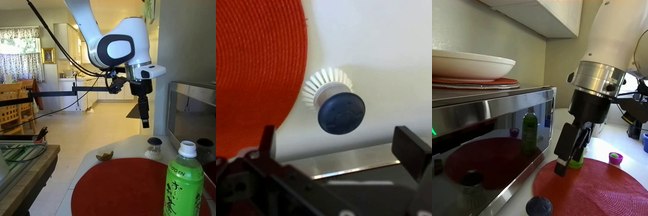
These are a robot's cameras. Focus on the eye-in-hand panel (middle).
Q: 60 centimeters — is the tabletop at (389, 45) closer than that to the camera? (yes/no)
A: Yes
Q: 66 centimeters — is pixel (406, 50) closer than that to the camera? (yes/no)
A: Yes
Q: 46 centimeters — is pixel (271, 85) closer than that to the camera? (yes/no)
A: Yes
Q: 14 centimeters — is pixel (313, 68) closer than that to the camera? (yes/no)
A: No
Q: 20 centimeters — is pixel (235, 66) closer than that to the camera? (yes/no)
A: No
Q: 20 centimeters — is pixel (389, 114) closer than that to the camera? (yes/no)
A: No
